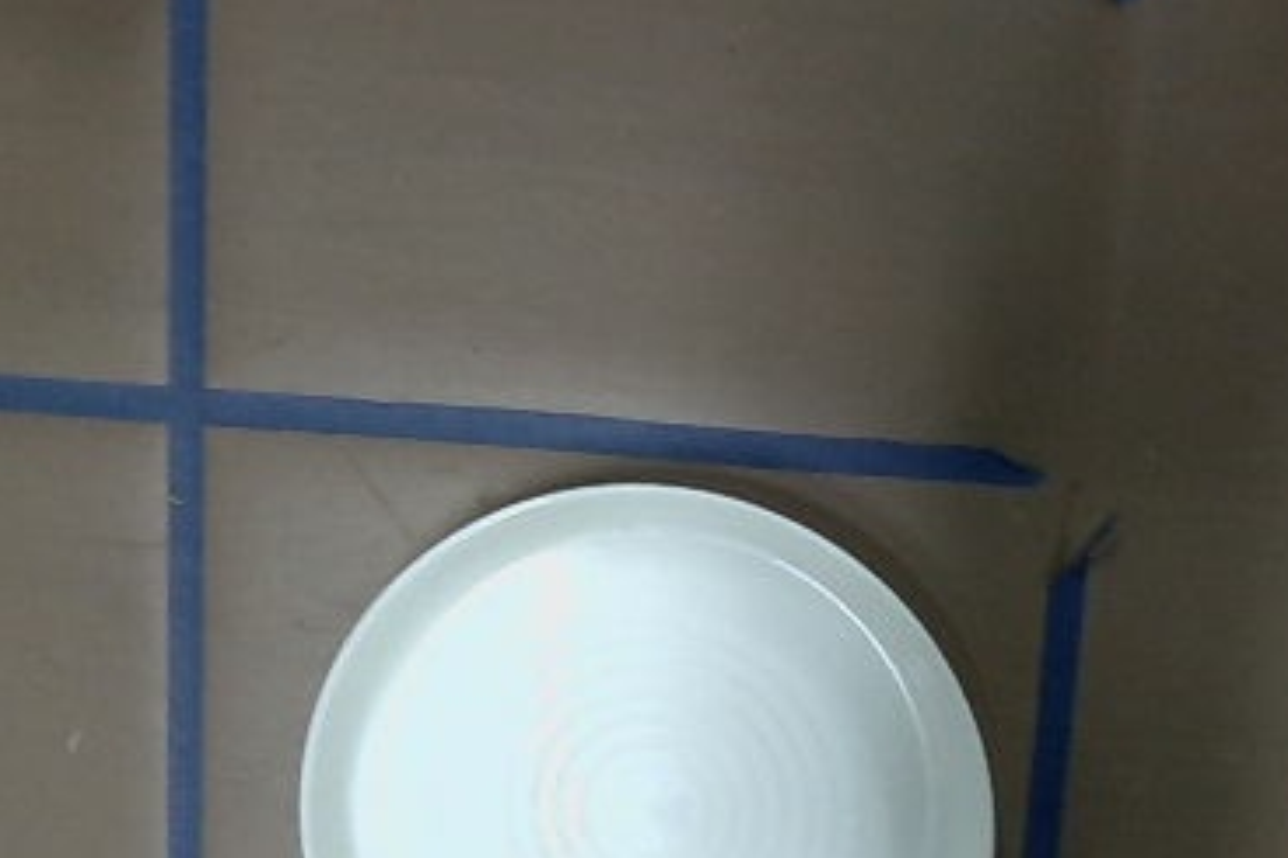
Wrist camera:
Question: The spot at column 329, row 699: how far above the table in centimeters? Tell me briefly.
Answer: It's 1.7 cm up.

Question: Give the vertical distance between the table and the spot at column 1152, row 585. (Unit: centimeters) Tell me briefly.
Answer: Its height is 0.0 cm.

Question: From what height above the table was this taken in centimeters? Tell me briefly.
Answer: It's 42.6 cm up.

